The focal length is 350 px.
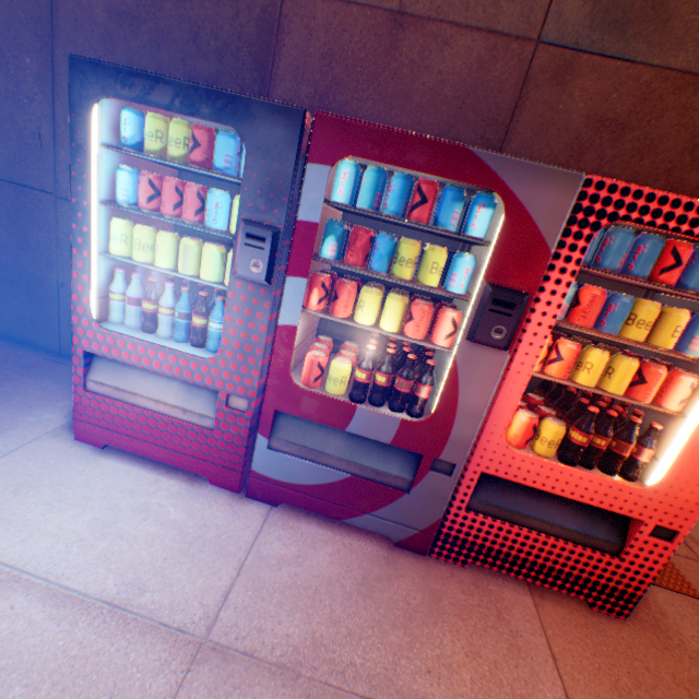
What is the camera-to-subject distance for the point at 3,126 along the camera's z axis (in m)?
2.55

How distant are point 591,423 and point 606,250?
83cm

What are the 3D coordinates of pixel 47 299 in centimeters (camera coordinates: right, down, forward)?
(-252, -41, 291)

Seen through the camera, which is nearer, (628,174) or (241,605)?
(241,605)

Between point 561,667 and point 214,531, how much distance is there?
176 cm

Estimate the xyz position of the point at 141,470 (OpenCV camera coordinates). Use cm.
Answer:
(-124, 72, 208)

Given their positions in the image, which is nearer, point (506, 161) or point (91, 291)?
point (506, 161)

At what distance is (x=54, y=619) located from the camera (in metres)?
1.31

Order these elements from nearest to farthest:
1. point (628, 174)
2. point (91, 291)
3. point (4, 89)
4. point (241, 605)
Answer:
point (241, 605) → point (91, 291) → point (628, 174) → point (4, 89)

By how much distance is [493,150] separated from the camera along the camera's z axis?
2107mm

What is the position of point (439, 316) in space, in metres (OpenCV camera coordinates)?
(0.45, -0.17, 1.75)

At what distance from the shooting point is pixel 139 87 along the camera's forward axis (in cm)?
153

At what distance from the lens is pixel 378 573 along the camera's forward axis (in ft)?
5.97

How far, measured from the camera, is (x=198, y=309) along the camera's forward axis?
6.48 feet

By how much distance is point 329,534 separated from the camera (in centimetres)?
197

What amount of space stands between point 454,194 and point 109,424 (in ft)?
7.53

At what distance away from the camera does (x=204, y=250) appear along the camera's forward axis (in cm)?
183

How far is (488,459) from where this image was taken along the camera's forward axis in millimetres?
1777

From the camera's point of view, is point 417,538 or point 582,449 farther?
point 417,538

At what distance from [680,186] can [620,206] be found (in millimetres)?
1117

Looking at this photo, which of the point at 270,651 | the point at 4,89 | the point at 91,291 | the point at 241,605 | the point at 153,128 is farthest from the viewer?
the point at 4,89

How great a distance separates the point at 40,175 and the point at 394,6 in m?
2.71

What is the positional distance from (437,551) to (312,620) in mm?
806
